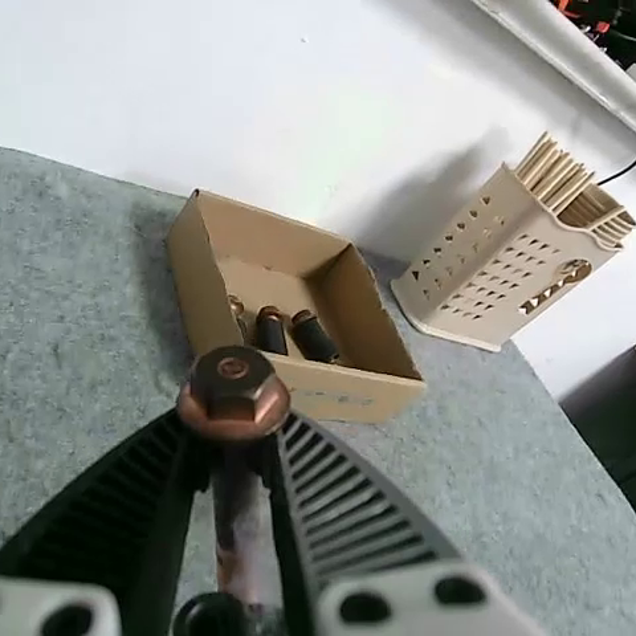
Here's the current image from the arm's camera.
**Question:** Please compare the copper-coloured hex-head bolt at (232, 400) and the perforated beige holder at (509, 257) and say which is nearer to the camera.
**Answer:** I'd say the copper-coloured hex-head bolt.

